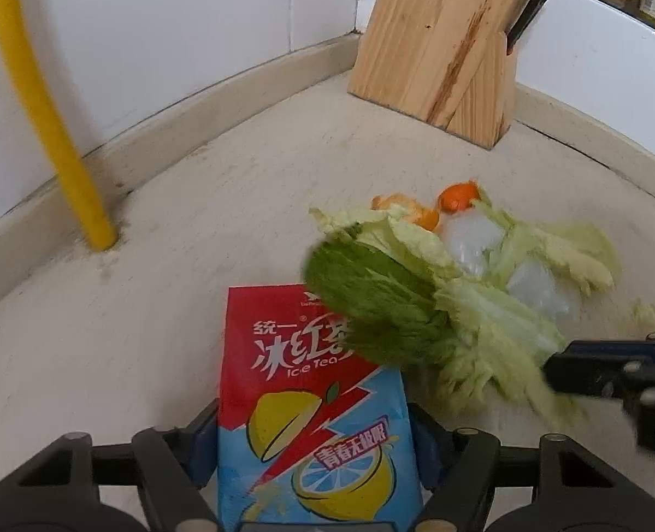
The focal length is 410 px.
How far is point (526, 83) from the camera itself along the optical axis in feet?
1.204

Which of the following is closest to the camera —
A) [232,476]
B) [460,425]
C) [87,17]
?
[232,476]

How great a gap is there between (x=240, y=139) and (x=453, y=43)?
19.6cm

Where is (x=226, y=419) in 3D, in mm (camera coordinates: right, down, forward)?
(-31, 46, 114)

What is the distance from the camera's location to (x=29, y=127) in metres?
0.190

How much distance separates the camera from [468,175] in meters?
0.304

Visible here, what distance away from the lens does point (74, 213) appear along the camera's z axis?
0.699 feet

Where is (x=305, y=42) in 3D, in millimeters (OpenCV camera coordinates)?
(-21, -236, 381)

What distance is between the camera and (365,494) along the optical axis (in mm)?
100

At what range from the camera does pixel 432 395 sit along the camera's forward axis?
0.168 m

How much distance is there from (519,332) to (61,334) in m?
0.231

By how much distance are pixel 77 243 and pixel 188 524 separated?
237 millimetres

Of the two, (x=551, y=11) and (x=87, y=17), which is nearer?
(x=87, y=17)

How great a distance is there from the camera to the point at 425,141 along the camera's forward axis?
1.103 feet

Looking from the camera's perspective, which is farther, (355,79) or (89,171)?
(355,79)

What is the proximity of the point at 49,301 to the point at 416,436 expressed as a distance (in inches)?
8.45

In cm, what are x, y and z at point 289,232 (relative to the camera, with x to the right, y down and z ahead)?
(-2.3, -2.0, 24.5)

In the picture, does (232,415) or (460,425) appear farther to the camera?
(460,425)

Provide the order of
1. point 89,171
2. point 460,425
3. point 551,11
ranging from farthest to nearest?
point 551,11, point 89,171, point 460,425

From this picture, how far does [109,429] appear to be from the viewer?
0.507ft

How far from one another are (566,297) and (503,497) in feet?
0.439

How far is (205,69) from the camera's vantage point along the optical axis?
0.963 ft

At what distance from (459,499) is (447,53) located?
336mm
